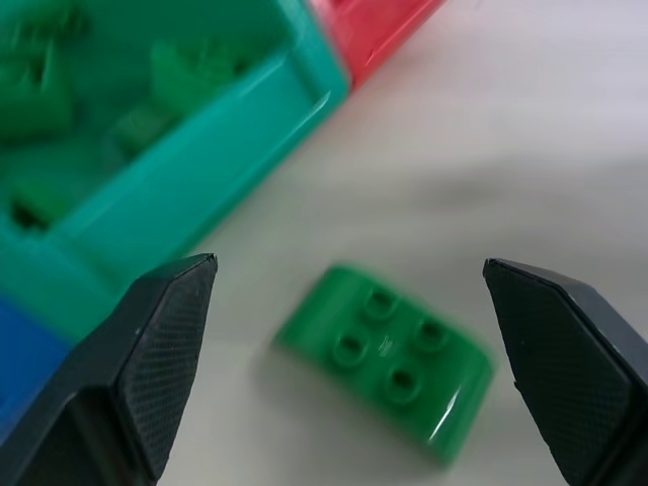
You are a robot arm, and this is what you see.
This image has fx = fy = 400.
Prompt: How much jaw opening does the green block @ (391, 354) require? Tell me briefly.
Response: 1.4 inches wide.

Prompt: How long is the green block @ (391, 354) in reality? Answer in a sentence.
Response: That's around 2.6 inches.

